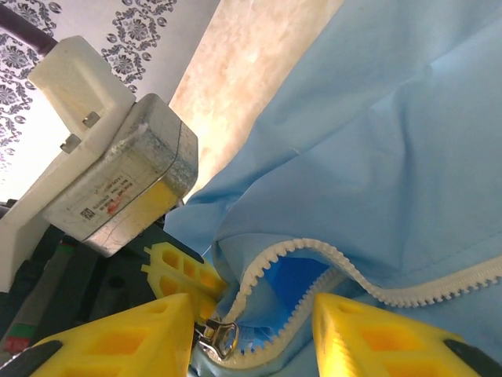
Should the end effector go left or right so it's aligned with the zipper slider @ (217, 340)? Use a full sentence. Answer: To grasp the zipper slider @ (217, 340), the jaws have to slide left.
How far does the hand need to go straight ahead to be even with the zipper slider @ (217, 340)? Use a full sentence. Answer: The axial distance from the jaws to the zipper slider @ (217, 340) is 8 mm.
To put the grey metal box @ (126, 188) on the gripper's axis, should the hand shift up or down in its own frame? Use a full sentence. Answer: To aim directly at the grey metal box @ (126, 188), the end effector must shift, in its own frame, up.
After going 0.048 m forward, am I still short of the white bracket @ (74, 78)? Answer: no
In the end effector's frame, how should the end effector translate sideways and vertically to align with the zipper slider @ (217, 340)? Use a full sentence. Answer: To line the gripper up with the zipper slider @ (217, 340) in its own frame, it should move 13 mm left and 24 mm down.
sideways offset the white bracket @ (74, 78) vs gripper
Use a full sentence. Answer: The lateral shift required before the jaws line up with the white bracket @ (74, 78) is 58 mm left.
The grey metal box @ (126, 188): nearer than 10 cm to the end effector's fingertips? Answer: yes
